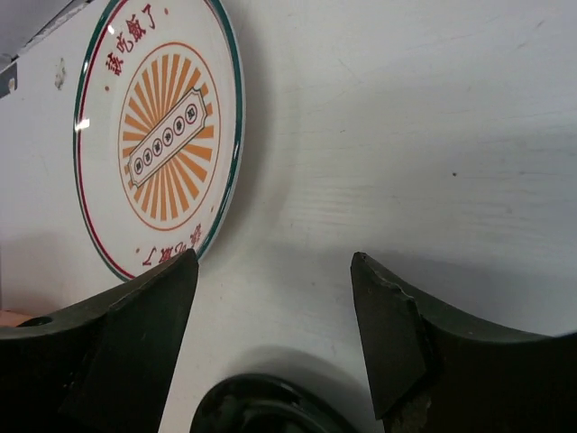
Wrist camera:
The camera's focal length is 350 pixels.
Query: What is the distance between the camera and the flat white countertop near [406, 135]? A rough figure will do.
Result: Around 140 mm
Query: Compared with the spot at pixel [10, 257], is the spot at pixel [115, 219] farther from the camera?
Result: Nope
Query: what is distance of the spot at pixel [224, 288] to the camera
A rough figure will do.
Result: Around 212 mm
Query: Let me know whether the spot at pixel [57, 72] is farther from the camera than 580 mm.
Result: Nope
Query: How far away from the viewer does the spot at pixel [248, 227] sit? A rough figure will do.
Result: Around 197 mm
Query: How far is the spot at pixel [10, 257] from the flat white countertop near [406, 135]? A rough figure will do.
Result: Around 597 mm
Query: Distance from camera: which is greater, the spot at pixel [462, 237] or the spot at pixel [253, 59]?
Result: The spot at pixel [253, 59]
